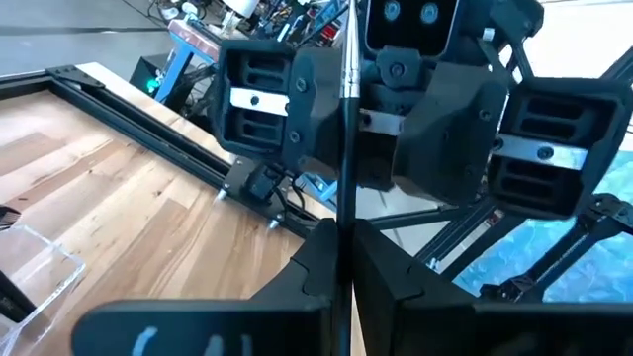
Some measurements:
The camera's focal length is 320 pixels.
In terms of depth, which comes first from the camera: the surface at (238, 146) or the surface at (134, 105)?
the surface at (238, 146)

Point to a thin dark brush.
(345, 129)

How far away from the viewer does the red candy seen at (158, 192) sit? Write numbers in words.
not visible

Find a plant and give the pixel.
not in the image

